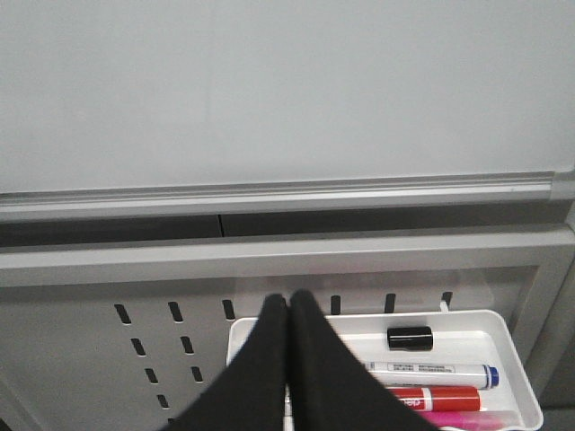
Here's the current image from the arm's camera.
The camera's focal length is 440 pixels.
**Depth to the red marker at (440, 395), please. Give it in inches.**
11.2 inches.

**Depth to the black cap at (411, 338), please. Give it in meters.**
0.321 meters.

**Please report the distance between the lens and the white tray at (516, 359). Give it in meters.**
0.291 meters.

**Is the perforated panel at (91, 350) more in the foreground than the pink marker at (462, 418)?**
No.

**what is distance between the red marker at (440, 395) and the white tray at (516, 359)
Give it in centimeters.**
5.6 centimeters.

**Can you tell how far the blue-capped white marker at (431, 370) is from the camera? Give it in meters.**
0.298 meters.

